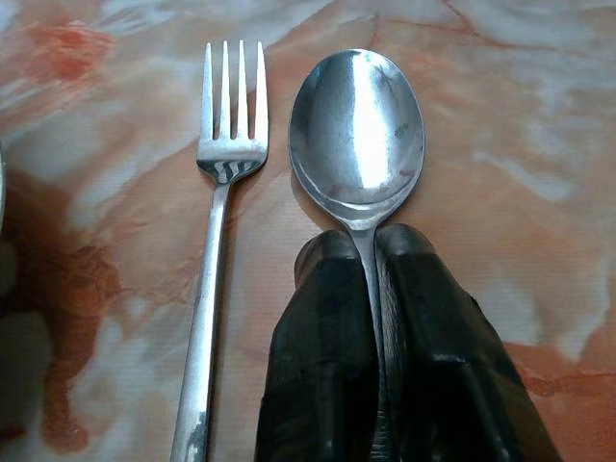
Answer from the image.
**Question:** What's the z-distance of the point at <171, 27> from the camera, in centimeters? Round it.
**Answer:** 17 cm.

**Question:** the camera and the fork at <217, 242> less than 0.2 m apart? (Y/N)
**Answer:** Y.

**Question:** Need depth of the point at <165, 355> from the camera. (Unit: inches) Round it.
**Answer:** 4 in.

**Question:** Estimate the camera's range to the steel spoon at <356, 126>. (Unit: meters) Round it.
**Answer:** 0.13 m.

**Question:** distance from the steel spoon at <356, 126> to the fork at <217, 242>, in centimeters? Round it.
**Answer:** 6 cm.

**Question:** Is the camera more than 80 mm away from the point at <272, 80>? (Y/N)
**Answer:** Y.

